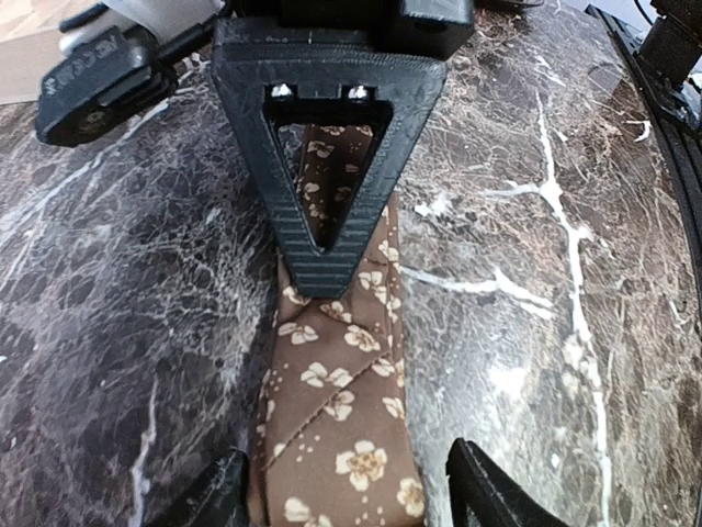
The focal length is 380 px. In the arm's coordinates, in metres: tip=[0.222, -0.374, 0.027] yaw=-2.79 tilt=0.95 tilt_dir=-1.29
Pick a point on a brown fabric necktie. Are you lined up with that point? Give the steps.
Brown fabric necktie: pixel (332, 463)
Where the gripper would land, going straight down: (350, 464)
Offset right in the picture: about -0.006 m
Offset up in the picture: about 0.000 m
Picture right, in the arm's axes = (cos(yaw), sin(yaw)) = (cos(-2.79), sin(-2.79)) = (-0.939, -0.344)
Picture up, in the arm's axes = (-sin(yaw), cos(yaw)) = (0.344, -0.939)
Move = offset right * picture right + offset up * picture up = -0.006 * (-0.939, -0.344) + 0.000 * (0.344, -0.939) = (0.006, 0.002) m
Target = tip + move = (0.222, -0.374) + (0.006, 0.002) = (0.228, -0.372) m
Distance to move = sqrt(0.006^2 + 0.002^2) = 0.006 m
Lined up (within 0.02 m)? 0.006 < 0.02, so yes
